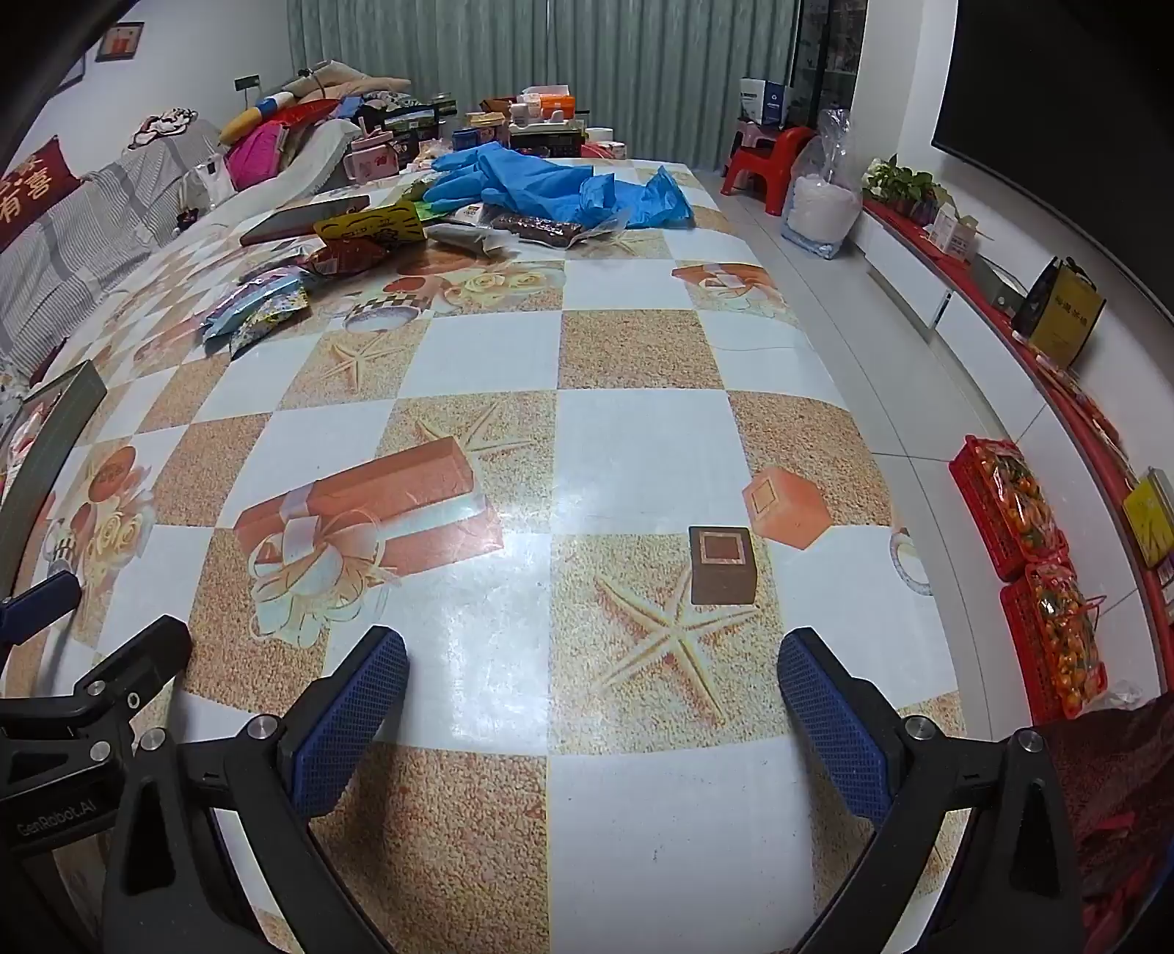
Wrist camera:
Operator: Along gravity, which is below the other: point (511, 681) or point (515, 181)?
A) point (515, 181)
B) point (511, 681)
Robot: B
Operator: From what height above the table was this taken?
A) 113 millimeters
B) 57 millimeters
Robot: A
